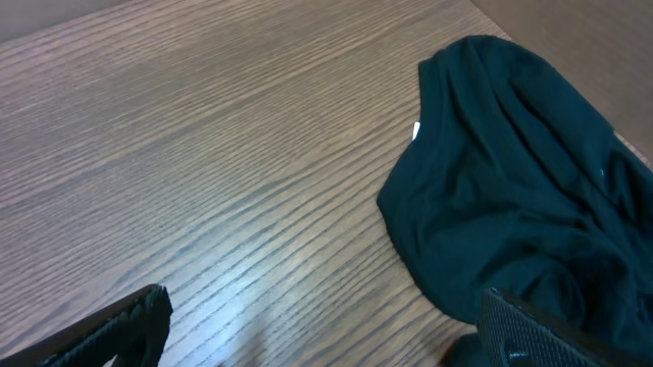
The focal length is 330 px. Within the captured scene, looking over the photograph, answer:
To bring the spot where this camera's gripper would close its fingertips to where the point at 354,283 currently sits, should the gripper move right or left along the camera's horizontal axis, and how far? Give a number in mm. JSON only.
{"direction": "right", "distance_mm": 24}

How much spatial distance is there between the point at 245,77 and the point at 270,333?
230 mm

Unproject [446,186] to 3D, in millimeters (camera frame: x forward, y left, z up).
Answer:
(288, -107, -4)

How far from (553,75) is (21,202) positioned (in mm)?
478

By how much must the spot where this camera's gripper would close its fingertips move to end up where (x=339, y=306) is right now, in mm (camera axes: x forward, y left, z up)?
(151, -12, -58)

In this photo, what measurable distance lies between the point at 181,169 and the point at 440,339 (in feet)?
0.80

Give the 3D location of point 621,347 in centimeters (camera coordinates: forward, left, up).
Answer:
(23.5, -21.3, -11.8)

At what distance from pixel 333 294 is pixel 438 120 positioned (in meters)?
0.19

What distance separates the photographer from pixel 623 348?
23.6cm

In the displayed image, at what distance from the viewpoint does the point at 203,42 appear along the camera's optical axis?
334 mm

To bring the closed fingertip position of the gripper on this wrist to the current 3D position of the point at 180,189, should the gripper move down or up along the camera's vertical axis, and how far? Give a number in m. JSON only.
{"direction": "up", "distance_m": 0.029}

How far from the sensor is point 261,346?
0.751 feet

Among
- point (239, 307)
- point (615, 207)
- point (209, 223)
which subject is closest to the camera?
point (239, 307)

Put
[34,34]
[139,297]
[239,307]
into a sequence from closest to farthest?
[139,297]
[239,307]
[34,34]

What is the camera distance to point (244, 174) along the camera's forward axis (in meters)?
0.28

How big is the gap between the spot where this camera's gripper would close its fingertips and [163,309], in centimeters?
4.5

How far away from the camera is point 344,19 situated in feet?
1.22

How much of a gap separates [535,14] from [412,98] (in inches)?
7.00

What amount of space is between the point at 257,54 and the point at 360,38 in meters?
0.12

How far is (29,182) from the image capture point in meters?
0.26

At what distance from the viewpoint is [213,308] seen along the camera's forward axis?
235 mm

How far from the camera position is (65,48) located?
311 mm

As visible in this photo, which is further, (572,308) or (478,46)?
(478,46)

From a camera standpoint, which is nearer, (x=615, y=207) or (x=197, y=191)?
(x=197, y=191)

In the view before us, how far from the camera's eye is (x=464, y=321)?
0.25 meters

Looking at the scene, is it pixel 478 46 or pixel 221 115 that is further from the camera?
pixel 478 46

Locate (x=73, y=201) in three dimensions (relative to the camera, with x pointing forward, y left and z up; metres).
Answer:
(0.254, 0.193, -0.015)
